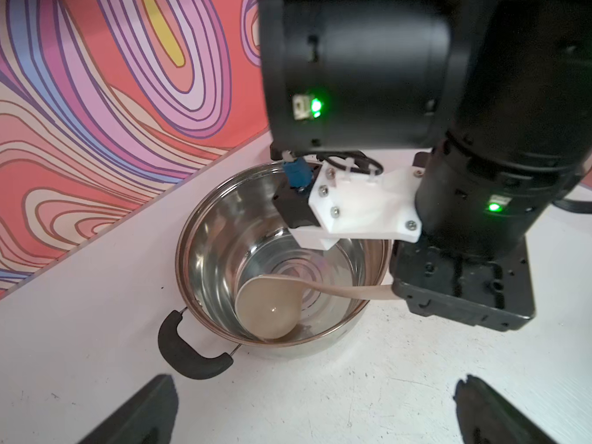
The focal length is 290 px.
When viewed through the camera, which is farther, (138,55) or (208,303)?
(138,55)

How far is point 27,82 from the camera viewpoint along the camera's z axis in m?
0.437

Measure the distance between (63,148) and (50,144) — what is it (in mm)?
17

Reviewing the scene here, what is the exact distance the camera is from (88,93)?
48.9cm

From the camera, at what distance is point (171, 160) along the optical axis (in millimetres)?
626

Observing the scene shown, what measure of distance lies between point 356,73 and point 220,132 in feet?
2.098

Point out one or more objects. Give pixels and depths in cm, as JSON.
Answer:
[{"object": "pot", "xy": [209, 242], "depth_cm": 40.5}, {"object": "ladle", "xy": [265, 308], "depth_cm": 35.7}]

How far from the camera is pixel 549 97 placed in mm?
85

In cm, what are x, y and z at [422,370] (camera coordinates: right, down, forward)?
(16.0, 17.6, 35.3)

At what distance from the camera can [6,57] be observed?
1.357ft

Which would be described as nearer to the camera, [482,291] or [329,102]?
[329,102]

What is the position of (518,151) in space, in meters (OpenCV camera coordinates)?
(0.080, -0.023, 0.099)

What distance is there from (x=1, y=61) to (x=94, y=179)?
0.186 meters

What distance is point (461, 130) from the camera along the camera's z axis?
0.355 feet

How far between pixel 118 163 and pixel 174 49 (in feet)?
0.707

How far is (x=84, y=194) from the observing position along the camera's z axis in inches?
21.53

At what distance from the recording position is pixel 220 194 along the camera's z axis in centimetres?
41.4

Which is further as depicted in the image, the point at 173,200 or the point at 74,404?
the point at 173,200
